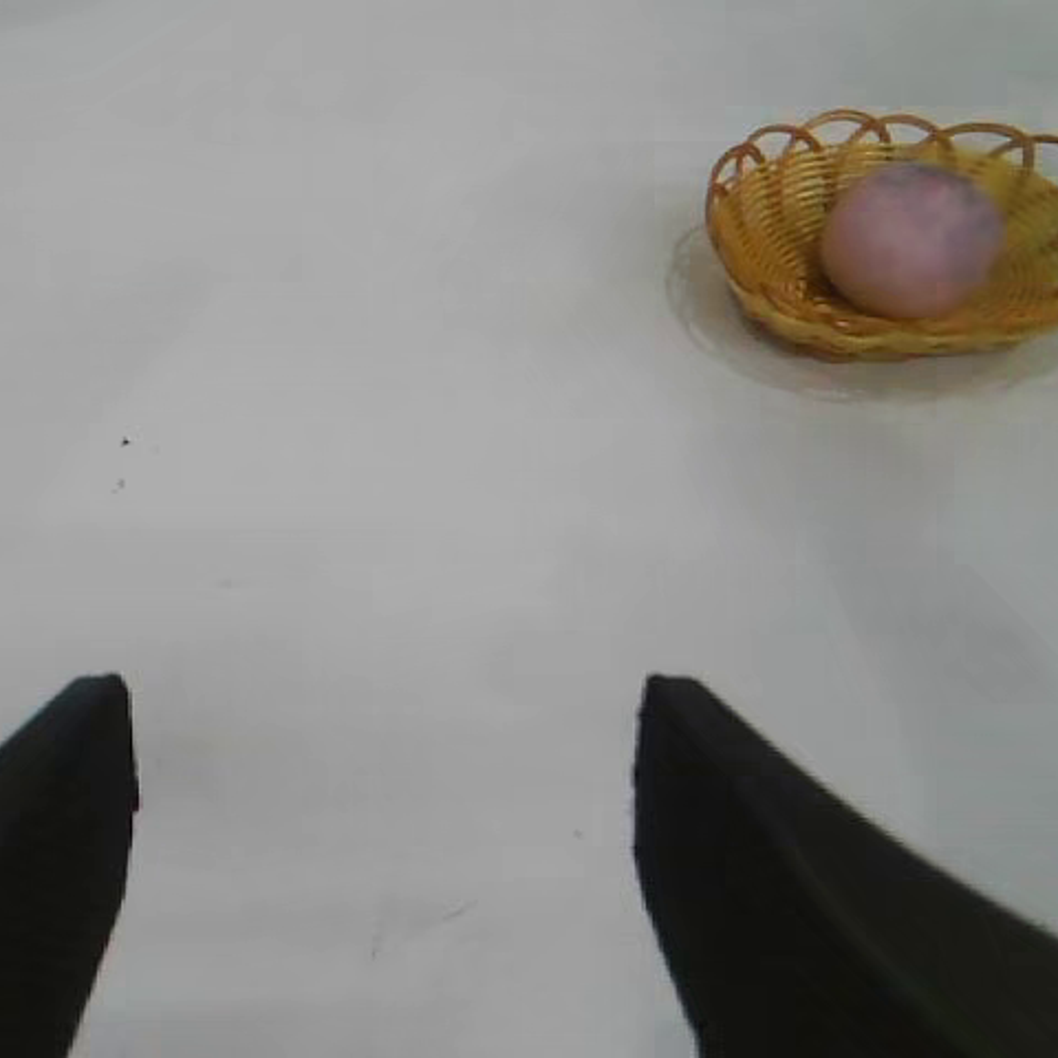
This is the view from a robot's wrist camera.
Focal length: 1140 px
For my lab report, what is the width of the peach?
0.055 m
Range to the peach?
0.384 m
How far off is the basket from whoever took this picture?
0.426 m
